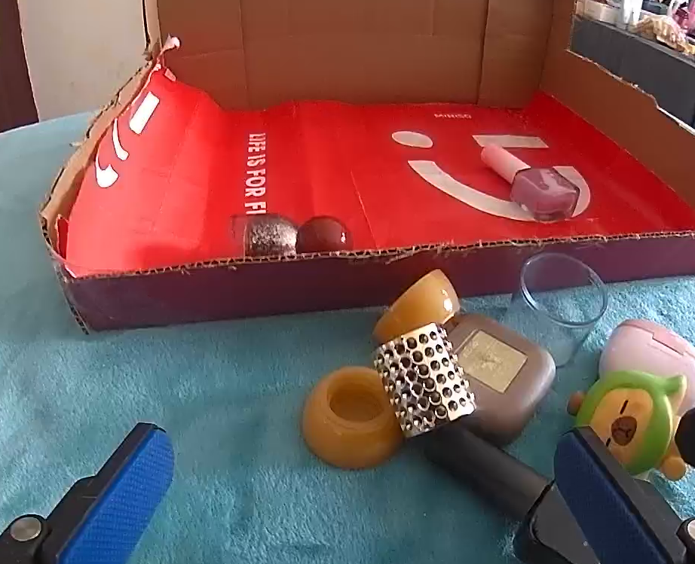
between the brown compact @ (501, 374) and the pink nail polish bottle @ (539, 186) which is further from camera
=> the pink nail polish bottle
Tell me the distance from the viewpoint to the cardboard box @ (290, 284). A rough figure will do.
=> 18 cm
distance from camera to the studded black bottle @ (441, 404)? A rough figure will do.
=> 13 cm
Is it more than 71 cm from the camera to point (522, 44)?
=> no
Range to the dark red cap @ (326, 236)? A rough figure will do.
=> 21 cm
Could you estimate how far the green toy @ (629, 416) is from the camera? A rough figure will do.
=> 13 cm
